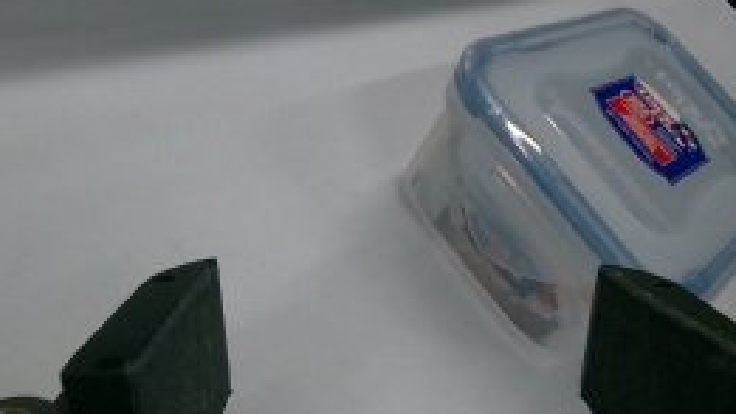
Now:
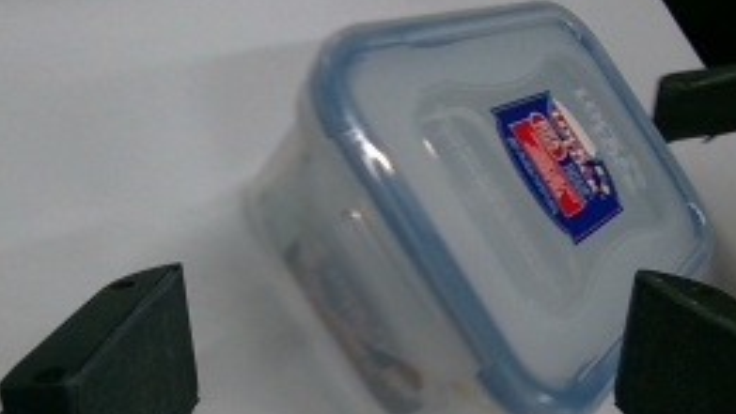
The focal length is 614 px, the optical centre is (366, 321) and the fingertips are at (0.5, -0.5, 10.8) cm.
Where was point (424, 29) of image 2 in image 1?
[533, 36]
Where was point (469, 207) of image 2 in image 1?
[587, 157]
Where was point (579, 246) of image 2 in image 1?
[675, 186]
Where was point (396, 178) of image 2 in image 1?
[529, 140]
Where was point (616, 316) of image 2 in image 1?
[715, 238]
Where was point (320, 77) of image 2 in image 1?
[463, 76]
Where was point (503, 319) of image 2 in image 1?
[623, 235]
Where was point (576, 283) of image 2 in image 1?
[676, 212]
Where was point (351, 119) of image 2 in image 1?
[490, 101]
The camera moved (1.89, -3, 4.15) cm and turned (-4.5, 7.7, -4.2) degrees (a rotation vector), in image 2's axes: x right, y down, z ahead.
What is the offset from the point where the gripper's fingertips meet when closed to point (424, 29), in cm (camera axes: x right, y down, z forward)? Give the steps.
Match in image 1: (533, 36)
Lens distortion: small
Without the rotation = (533, 36) rotated by (4.5, -7.7, 4.2) degrees = (474, -5)
Parallax in x = 474 − 424 = 50 px
Pixels from centre = 474 − 366 = 108 px
Depth = (focal length × move right − pixels from centre × move ahead) ÷ parallax = (614 × 1.89 − 108 × 4.15) ÷ 50 = (1160.46 − 448.2) ÷ 50 = 712.26 ÷ 50 = 14.2 cm
Right of the camera = (x − centre x) × depth ÷ focal length = (424 − 366) × 14.2 ÷ 614 = 1.3 cm
Down from the camera = (y − centre y) × depth ÷ focal length = (29 − 321) × 14.2 ÷ 614 = -6.8 cm
From the fingertips = (right, down, depth) − fingertips = (1.3, -6.8, 14.2) − (0.5, -0.5, 10.8) = (0.8, -6.3, 3.4) cm
Would the fingertips close on that exact spot? no
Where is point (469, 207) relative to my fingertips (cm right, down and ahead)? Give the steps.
Match in image 1: (587, 157)
Lens distortion: small
Without the rotation = (587, 157) rotated by (4.5, -7.7, 4.2) degrees = (514, 125)
Parallax in y = 125 − 207 = -82 px
Pixels from centre = 125 − 321 = -196 px
Depth = (focal length × move down − pixels from centre × move ahead) ÷ parallax = (614 × (-3) − (-196) × 4.15) ÷ (-82) = (-1842 − (-813.4)) ÷ (-82) = -1028.6 ÷ (-82) = 12.5 cm
Right of the camera = (x − centre x) × depth ÷ focal length = (469 − 366) × 12.5 ÷ 614 = 2.1 cm
Down from the camera = (y − centre y) × depth ÷ focal length = (207 − 321) × 12.5 ÷ 614 = -2.3 cm
From the fingertips = (right, down, depth) − fingertips = (2.1, -2.3, 12.5) − (0.5, -0.5, 10.8) = (1.6, -1.8, 1.7) cm
Would the fingertips close on that exact spot? no
